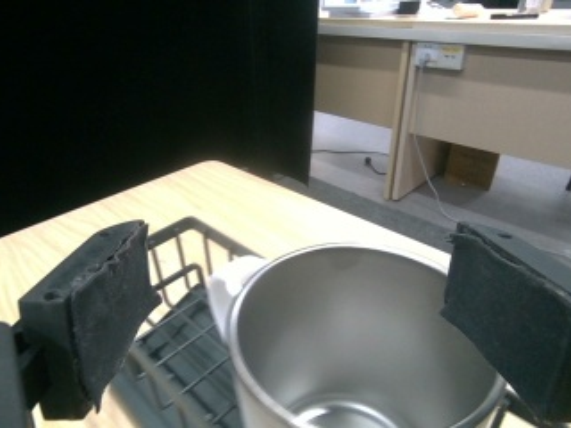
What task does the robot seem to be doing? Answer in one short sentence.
The robot seems to be picking up a metal-lined cup from a wire rack or placing it there.

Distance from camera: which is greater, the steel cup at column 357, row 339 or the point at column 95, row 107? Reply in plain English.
From the camera's viewpoint, the farther of the steel cup at column 357, row 339 and the point at column 95, row 107 is the point at column 95, row 107.

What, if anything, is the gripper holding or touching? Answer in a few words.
Nothing clearly gripped; a cup is between its open fingers

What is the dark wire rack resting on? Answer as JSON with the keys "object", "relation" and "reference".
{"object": "dark wire rack", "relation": "on", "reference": "light wooden table"}

